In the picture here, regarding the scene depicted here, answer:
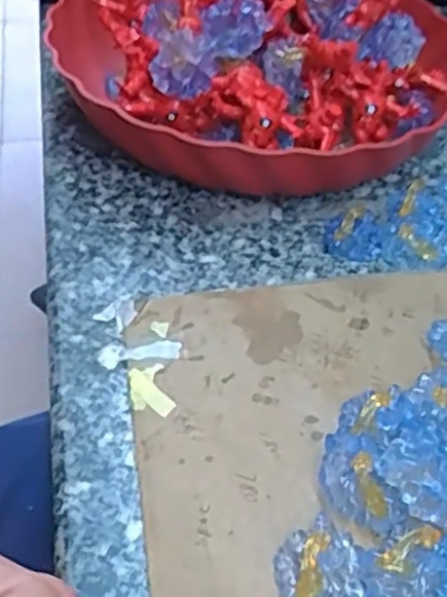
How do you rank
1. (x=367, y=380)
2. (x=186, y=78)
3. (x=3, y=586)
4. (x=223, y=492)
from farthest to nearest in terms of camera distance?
(x=186, y=78), (x=367, y=380), (x=223, y=492), (x=3, y=586)

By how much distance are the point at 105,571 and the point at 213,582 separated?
38 millimetres

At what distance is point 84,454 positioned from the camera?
11.29 inches

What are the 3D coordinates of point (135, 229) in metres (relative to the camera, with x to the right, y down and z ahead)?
(-0.045, -0.035, 0.382)

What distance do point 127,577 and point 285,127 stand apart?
232mm

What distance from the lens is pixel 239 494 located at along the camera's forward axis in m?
0.271

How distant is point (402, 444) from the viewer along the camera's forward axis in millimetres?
266

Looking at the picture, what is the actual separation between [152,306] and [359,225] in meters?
0.120

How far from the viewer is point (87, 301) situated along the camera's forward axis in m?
0.343

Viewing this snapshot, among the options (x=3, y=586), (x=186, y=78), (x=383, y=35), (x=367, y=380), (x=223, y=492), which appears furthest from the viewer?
(x=383, y=35)

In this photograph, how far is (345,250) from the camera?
1.222 ft

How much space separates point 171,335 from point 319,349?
2.56 inches

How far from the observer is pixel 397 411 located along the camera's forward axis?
28.9 centimetres

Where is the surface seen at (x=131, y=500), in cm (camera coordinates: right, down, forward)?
(-3.4, 7.5, 27.3)

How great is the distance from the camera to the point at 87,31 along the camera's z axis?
0.465 m

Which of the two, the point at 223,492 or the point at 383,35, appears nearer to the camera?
the point at 223,492

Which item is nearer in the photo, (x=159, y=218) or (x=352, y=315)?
(x=352, y=315)

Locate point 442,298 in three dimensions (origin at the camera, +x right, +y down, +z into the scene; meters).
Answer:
(0.103, 0.000, 0.343)

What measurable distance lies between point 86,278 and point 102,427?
0.283 ft

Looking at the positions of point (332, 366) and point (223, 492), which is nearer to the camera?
point (223, 492)

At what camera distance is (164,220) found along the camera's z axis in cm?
38.8

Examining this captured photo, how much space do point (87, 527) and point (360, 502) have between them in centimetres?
9.8

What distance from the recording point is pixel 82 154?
1.396 feet
